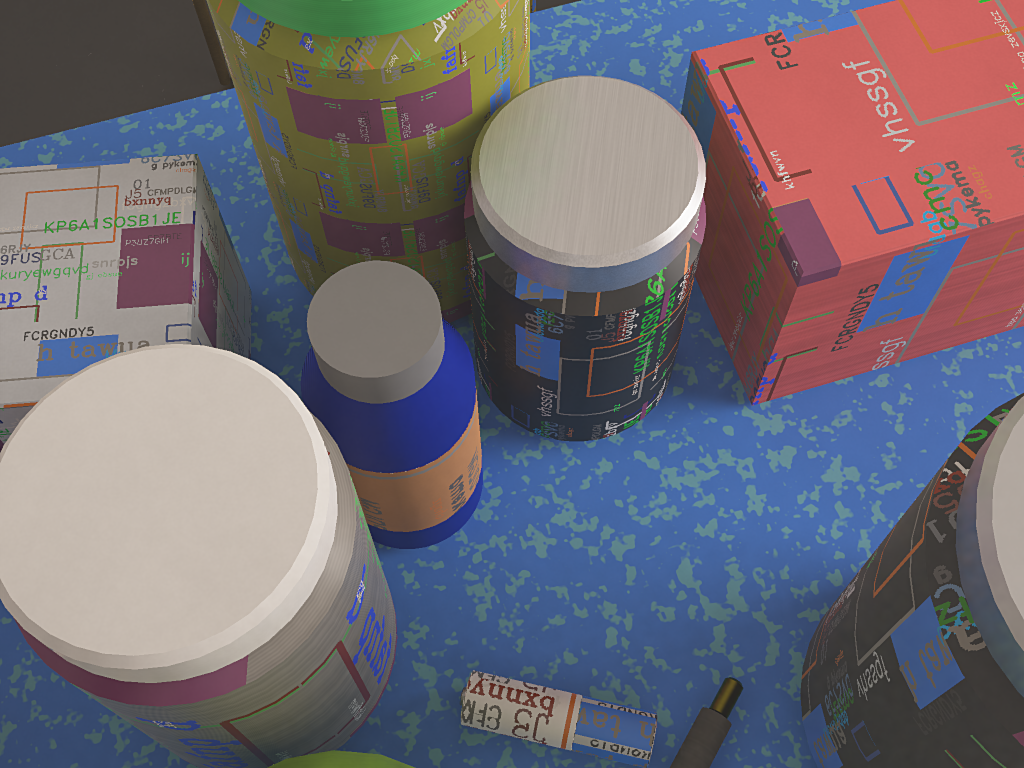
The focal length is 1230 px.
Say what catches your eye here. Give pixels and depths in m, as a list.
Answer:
- jar (582, 253): 0.276 m

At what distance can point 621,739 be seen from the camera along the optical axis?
0.313 metres

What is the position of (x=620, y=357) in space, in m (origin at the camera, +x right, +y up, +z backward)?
(0.028, 0.007, -0.314)

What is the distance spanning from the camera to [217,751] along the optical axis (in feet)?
0.922

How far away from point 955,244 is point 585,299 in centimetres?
10.0

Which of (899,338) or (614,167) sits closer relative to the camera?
(614,167)

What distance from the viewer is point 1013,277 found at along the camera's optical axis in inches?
13.52

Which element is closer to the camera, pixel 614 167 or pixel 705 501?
pixel 614 167

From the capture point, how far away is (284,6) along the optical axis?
26.0cm

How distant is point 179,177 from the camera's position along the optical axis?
320 mm

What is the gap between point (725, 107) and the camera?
1.066 ft

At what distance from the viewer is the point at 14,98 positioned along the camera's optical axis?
1.541m

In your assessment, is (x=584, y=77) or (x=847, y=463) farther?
(x=847, y=463)

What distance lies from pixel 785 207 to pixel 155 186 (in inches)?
6.39

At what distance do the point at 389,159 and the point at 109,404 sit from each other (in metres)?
0.095

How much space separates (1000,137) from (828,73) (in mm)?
47

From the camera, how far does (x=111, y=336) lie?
0.982 ft

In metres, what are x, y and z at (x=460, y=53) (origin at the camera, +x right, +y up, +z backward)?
(-0.012, 0.074, -0.276)
